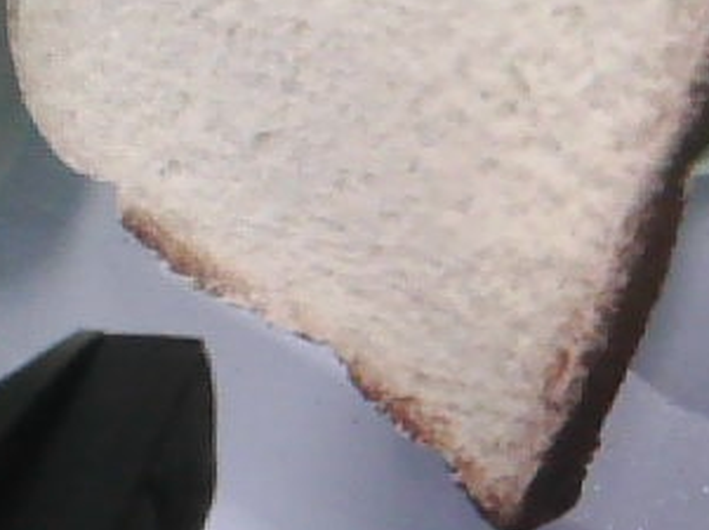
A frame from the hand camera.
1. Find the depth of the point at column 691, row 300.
0.188 meters
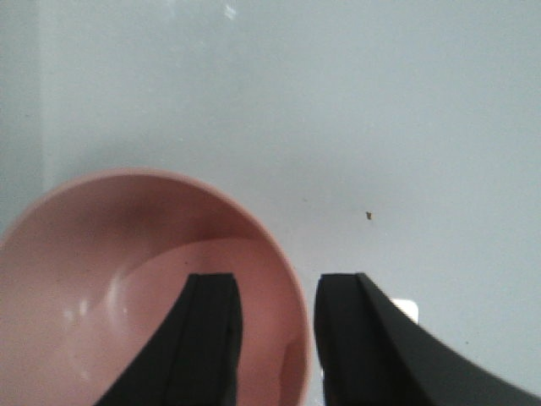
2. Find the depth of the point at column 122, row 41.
0.222 meters
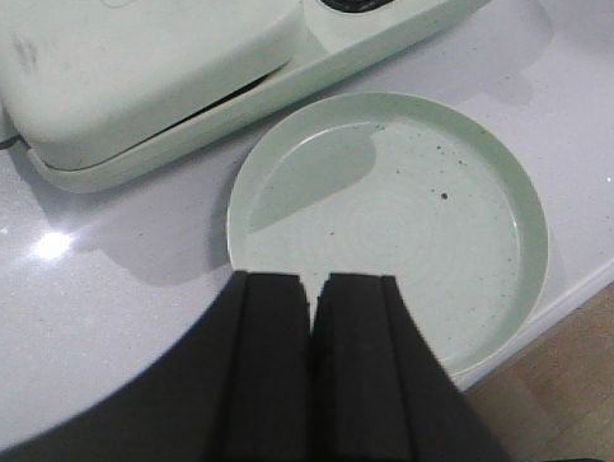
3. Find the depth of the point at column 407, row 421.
0.078 meters
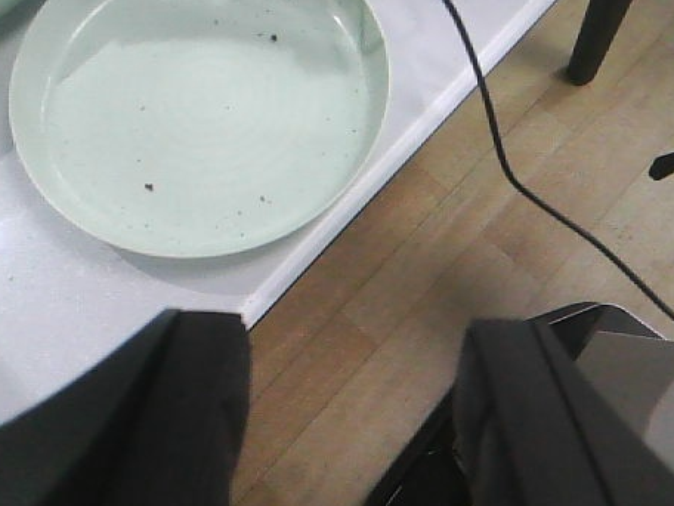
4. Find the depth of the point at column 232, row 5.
0.382 meters
